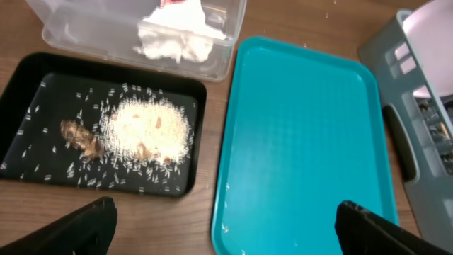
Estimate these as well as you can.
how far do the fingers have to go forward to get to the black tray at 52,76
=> 11.3 inches
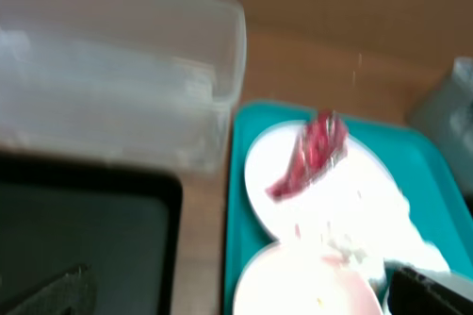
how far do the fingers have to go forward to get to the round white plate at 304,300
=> 4.6 inches
